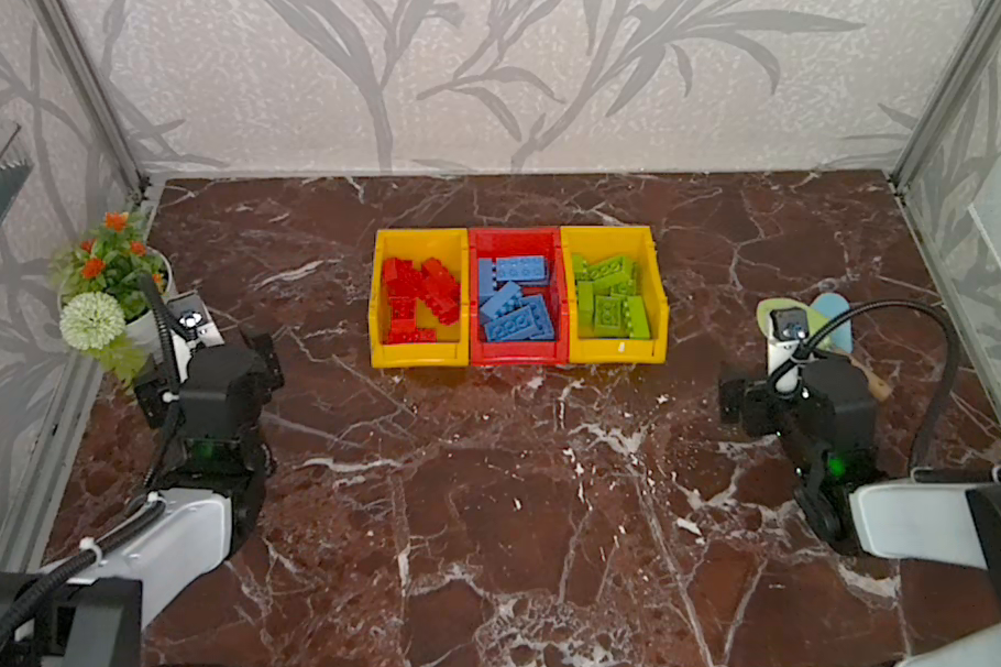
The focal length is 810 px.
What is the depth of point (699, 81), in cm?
115.0
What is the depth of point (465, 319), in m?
0.985
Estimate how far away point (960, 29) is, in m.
1.079
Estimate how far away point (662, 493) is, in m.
0.919
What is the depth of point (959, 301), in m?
1.142
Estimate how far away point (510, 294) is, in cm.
105.6
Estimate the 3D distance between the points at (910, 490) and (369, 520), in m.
0.544
